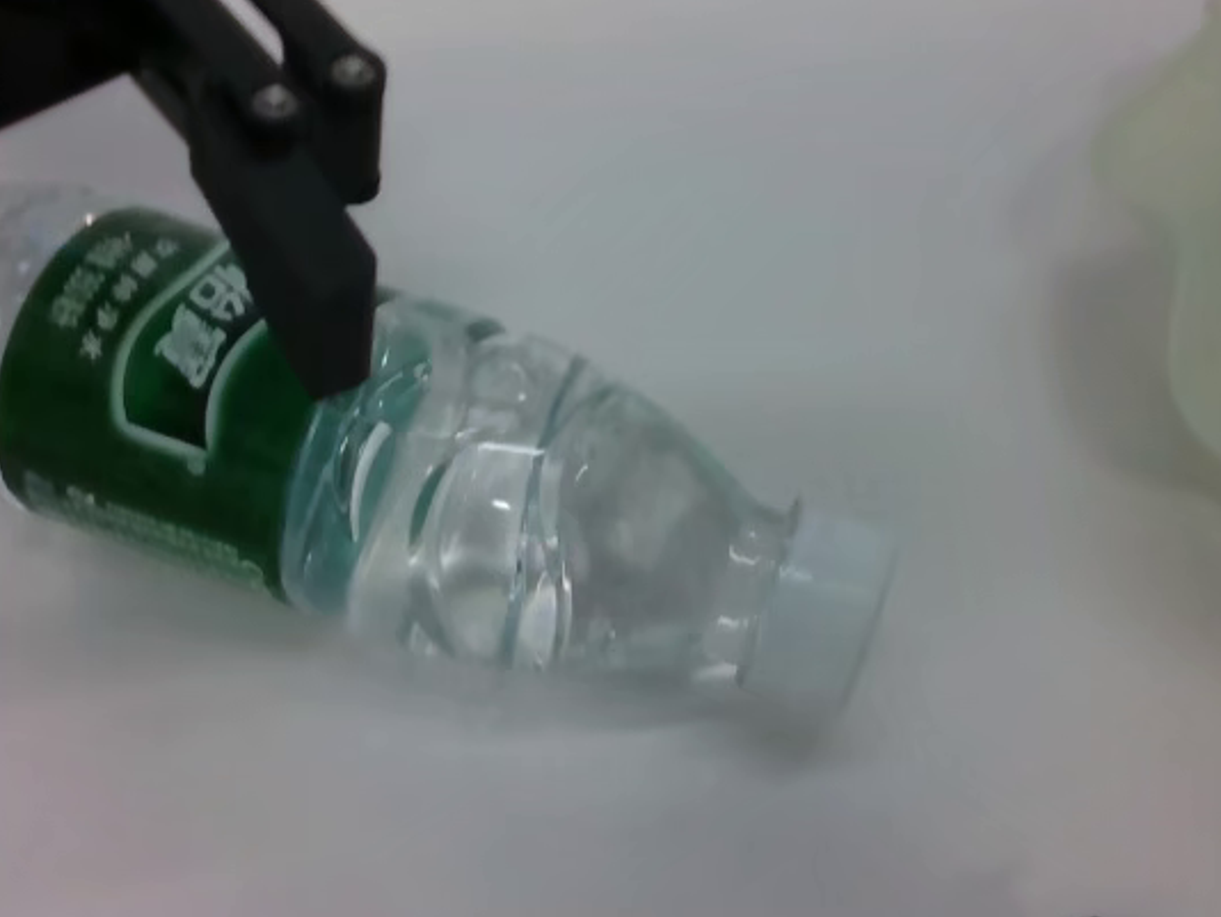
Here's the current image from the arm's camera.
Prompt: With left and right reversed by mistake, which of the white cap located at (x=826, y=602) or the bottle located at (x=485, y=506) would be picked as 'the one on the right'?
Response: the bottle

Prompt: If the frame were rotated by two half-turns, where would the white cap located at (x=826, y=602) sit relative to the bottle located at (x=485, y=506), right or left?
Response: right

